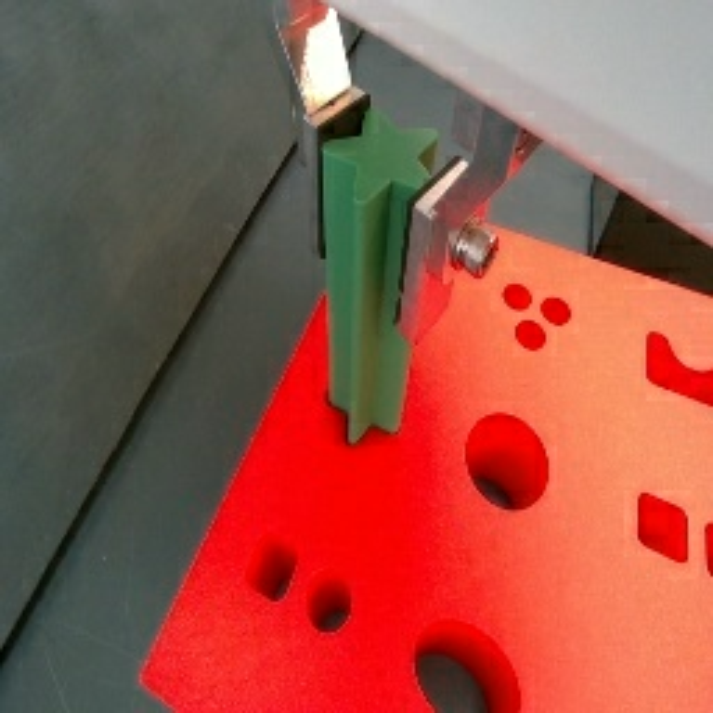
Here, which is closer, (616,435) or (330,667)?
(330,667)

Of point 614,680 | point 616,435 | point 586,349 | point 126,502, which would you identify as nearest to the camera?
point 614,680

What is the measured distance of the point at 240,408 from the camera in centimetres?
26.8

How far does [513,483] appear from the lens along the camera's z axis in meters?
0.216

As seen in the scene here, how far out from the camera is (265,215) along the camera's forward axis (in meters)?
0.351

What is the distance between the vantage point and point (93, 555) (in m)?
0.229

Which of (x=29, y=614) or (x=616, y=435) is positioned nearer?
(x=616, y=435)

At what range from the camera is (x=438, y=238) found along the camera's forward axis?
0.357 ft

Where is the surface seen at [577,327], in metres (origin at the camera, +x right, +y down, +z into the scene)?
(0.118, -0.012, 0.222)

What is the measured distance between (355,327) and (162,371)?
0.189 metres

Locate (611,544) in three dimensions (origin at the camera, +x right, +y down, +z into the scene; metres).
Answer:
(0.105, 0.055, 0.172)

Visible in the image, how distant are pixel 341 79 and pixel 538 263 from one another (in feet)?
0.529

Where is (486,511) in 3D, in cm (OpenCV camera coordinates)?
(5.7, 4.7, 18.1)

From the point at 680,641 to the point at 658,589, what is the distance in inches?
0.54

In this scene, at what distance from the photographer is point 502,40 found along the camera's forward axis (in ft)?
0.231

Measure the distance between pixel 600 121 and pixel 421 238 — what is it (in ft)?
0.155

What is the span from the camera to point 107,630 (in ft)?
0.696

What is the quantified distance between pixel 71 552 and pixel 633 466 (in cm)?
27.8

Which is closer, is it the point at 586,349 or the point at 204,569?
the point at 204,569

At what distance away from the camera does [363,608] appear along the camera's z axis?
0.543 feet

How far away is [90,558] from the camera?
0.229m

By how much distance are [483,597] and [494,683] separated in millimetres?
27

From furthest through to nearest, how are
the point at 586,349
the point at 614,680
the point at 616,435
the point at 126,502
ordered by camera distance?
1. the point at 126,502
2. the point at 586,349
3. the point at 616,435
4. the point at 614,680
